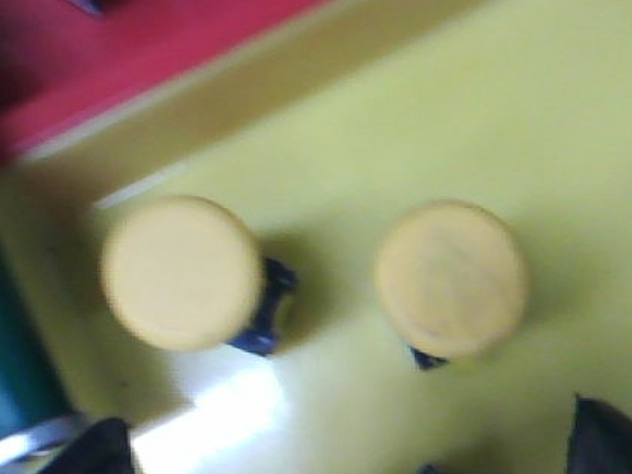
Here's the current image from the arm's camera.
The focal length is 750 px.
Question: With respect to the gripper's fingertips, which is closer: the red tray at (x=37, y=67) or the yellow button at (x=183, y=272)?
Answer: the yellow button

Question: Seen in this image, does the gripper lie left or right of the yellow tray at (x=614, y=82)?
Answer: left

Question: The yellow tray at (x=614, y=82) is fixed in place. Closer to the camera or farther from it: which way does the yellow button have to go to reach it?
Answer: farther

